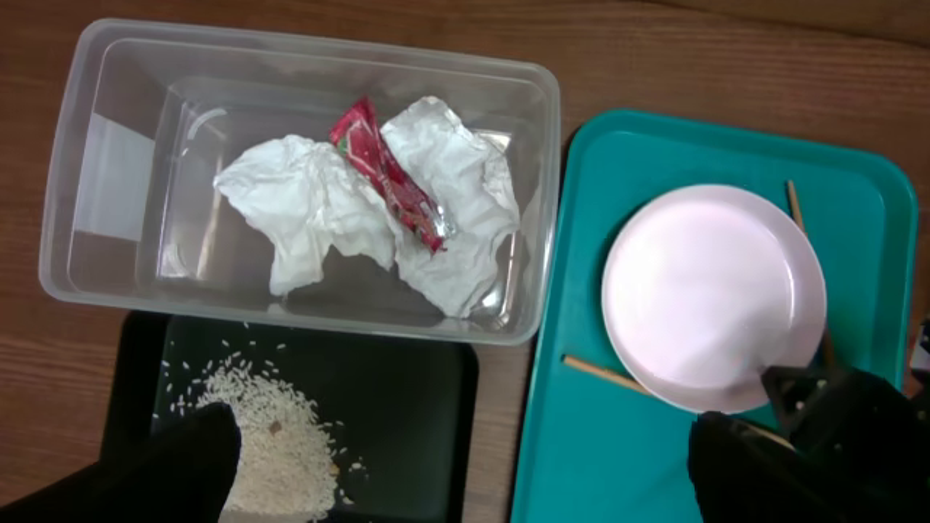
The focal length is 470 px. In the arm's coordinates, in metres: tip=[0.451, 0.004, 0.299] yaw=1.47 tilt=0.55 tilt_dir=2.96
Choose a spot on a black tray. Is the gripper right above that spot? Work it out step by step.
Black tray: pixel (422, 392)
Spot straight below the gripper: (448, 344)
Offset right in the picture ≈ -0.021 m
Offset up in the picture ≈ -0.045 m
Picture right, in the arm's axes = (cos(yaw), sin(yaw)) = (cos(1.47), sin(1.47)) = (0.101, 0.995)
Picture up, in the arm's axes = (-sin(yaw), cos(yaw)) = (-0.995, 0.101)
Move = offset right × picture right + offset up × picture up = -0.021 × (0.101, 0.995) + (-0.045) × (-0.995, 0.101) = (0.043, -0.025) m
Goal = tip + move = (0.451, 0.004) + (0.043, -0.025) = (0.494, -0.021) m
Length of the move = √(0.043² + (-0.025)²) = 0.050 m
Lined up (within 0.02 m)? 0.050 ≥ 0.02, so no
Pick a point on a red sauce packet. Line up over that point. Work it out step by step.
Red sauce packet: pixel (387, 166)
Spot straight below the gripper: (448, 344)
Offset right in the picture ≈ -0.049 m
Offset up in the picture ≈ 0.133 m
Picture right, in the arm's axes = (cos(yaw), sin(yaw)) = (cos(1.47), sin(1.47)) = (0.101, 0.995)
Picture up, in the arm's axes = (-sin(yaw), cos(yaw)) = (-0.995, 0.101)
Move = offset right × picture right + offset up × picture up = -0.049 × (0.101, 0.995) + 0.133 × (-0.995, 0.101) = (-0.137, -0.035) m
Goal = tip + move = (0.451, 0.004) + (-0.137, -0.035) = (0.314, -0.031) m
Length of the move = √((-0.137)² + (-0.035)²) = 0.141 m
Already lined up (within 0.02 m)? 0.141 ≥ 0.02, so no
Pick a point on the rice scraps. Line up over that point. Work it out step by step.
Rice scraps: pixel (269, 435)
Spot straight below the gripper: (448, 344)
Offset right in the picture ≈ -0.145 m
Offset up in the picture ≈ -0.080 m
Picture right, in the arm's axes = (cos(yaw), sin(yaw)) = (cos(1.47), sin(1.47)) = (0.101, 0.995)
Picture up, in the arm's axes = (-sin(yaw), cos(yaw)) = (-0.995, 0.101)
Move = offset right × picture right + offset up × picture up = -0.145 × (0.101, 0.995) + (-0.080) × (-0.995, 0.101) = (0.065, -0.152) m
Goal = tip + move = (0.451, 0.004) + (0.065, -0.152) = (0.516, -0.148) m
Length of the move = √(0.065² + (-0.152)²) = 0.165 m
Already lined up (within 0.02 m)? 0.165 ≥ 0.02, so no
